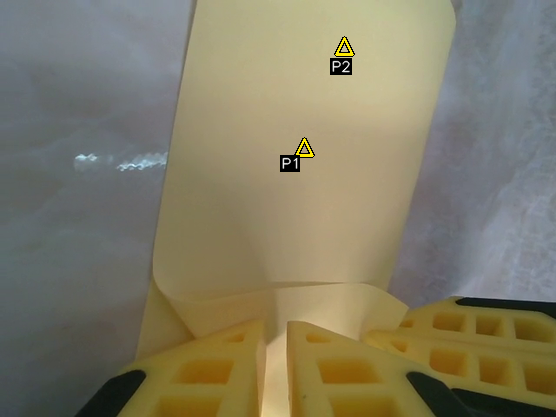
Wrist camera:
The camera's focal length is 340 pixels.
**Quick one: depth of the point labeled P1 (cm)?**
9.3

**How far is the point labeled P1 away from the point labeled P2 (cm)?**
3.1

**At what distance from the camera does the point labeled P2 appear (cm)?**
9.6

